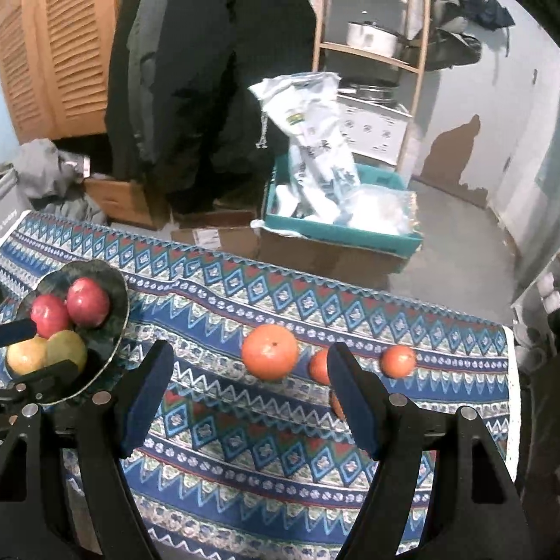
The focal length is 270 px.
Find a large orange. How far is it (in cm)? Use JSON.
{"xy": [269, 349], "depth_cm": 28.3}
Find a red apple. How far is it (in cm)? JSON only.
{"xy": [87, 300], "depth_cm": 32.6}
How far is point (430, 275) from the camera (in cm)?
87.7
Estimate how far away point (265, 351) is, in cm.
28.3
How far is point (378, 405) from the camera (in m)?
0.07
